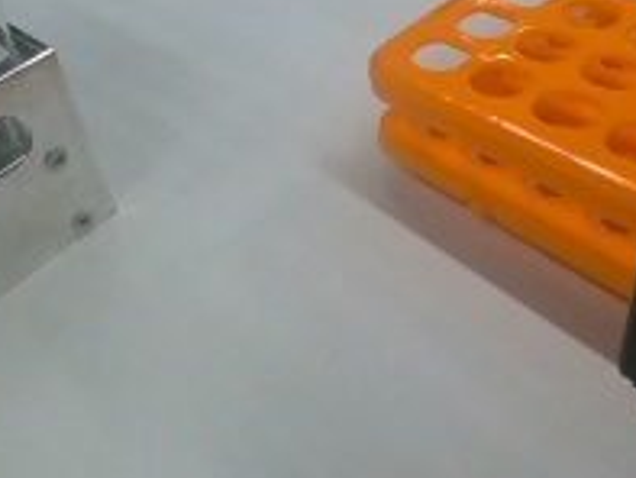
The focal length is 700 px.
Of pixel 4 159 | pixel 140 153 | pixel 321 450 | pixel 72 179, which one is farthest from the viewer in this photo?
pixel 140 153

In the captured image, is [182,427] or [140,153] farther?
[140,153]

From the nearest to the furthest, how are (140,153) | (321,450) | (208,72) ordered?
(321,450) → (140,153) → (208,72)

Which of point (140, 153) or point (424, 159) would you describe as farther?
point (140, 153)

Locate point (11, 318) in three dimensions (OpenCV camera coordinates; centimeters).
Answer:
(-10.7, 2.8, 23.4)

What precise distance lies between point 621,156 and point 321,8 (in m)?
0.194

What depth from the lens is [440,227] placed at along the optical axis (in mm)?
247

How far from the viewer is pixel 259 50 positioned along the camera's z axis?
333mm

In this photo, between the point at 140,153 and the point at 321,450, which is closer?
the point at 321,450

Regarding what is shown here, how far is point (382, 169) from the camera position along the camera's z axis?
269mm

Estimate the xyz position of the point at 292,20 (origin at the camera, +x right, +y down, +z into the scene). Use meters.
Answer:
(-0.014, -0.107, 0.347)

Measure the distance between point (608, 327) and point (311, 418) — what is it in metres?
0.090

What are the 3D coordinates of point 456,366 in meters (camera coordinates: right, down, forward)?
(0.039, 0.037, 0.210)

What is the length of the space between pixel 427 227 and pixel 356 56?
10.9 centimetres

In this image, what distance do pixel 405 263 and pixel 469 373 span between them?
4.5 cm

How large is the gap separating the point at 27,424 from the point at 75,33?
0.230 m

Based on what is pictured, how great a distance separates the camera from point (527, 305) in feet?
0.732

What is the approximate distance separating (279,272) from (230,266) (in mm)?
17

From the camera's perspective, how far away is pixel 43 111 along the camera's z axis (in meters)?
0.219

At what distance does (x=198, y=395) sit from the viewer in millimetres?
208

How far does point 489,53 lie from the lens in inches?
9.00

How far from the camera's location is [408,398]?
20.4 centimetres

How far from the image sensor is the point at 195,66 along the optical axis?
32.8 cm
